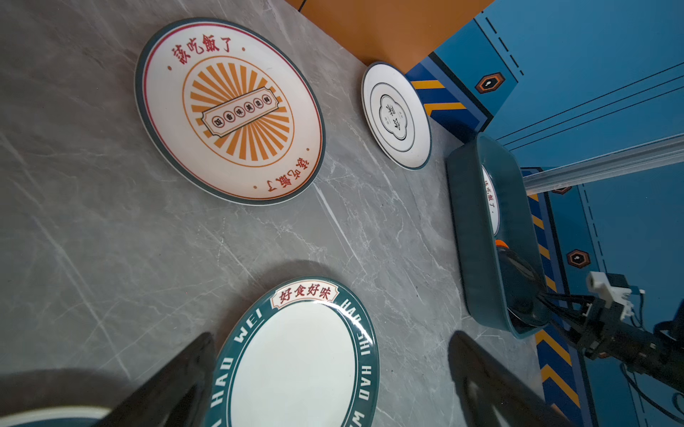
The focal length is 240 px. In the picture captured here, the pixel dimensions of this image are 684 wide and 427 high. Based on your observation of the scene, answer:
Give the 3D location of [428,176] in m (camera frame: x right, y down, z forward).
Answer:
(0.179, -0.060, 0.457)

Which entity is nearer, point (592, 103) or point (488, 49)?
point (488, 49)

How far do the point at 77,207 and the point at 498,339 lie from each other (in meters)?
0.666

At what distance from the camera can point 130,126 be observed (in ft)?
0.628

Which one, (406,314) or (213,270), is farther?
(406,314)

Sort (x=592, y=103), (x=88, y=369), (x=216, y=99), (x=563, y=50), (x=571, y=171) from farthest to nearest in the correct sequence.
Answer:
(x=571, y=171), (x=592, y=103), (x=563, y=50), (x=216, y=99), (x=88, y=369)

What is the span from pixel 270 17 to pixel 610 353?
2.315 ft

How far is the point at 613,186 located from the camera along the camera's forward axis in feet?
2.017

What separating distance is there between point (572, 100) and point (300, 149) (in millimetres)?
558

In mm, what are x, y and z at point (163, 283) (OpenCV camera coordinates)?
(-133, 53, 186)

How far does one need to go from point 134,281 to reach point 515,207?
71.6cm

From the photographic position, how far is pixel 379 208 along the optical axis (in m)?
0.354

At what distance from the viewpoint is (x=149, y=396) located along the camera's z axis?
2.40 inches

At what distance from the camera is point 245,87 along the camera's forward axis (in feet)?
0.840

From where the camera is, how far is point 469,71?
425mm

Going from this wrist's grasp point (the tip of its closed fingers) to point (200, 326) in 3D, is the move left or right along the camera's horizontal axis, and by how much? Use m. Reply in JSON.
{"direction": "left", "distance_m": 0.109}

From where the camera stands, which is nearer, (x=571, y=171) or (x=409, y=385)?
(x=409, y=385)

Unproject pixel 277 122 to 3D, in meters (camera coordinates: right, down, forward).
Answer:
(-0.064, -0.092, 0.272)

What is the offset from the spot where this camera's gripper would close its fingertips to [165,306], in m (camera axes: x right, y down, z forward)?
(-0.130, 0.019, 0.089)

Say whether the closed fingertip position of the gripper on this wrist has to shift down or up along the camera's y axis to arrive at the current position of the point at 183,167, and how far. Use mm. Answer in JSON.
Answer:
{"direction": "up", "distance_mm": 83}

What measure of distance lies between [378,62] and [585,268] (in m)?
0.729

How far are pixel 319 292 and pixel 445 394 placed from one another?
27.9 cm

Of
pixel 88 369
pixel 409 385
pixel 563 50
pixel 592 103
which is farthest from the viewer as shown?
pixel 592 103

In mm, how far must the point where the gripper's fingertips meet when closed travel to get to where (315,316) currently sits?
165

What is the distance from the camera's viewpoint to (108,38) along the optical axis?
193 millimetres

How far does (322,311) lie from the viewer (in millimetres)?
255

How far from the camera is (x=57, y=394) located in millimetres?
145
